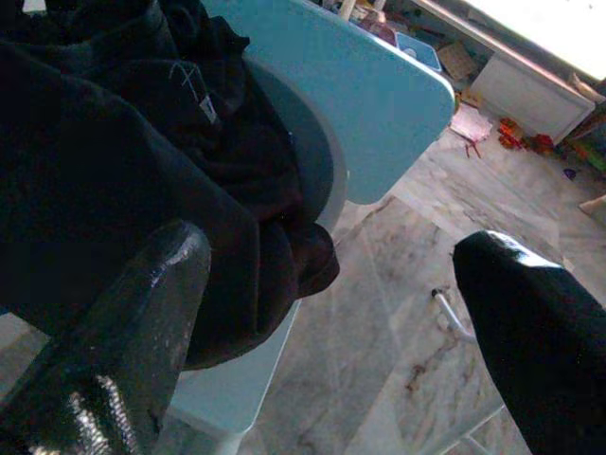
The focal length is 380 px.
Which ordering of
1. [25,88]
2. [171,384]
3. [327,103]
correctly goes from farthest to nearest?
1. [327,103]
2. [25,88]
3. [171,384]

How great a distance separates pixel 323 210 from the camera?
273mm

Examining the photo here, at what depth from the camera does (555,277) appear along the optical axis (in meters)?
0.071

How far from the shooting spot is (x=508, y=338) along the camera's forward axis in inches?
3.04

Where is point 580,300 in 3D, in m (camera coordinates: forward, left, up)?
(0.065, -0.048, -0.013)

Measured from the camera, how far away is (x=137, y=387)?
0.206 feet

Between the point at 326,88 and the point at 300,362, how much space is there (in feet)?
1.987

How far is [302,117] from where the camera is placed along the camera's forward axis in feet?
1.268

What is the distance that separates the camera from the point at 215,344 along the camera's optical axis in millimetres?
188

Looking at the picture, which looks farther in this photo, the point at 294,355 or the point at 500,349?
the point at 294,355

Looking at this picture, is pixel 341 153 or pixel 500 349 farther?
pixel 341 153

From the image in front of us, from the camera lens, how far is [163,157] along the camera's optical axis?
171mm

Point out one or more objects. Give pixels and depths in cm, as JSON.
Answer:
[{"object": "cloth", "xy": [113, 161], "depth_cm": 16.1}]

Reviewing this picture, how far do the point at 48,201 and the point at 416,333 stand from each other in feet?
3.126

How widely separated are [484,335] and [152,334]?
0.237ft

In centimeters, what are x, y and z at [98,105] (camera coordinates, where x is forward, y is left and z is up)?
(15.7, 8.6, 5.0)

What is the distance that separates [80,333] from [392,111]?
0.420 m

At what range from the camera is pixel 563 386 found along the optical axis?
63 millimetres
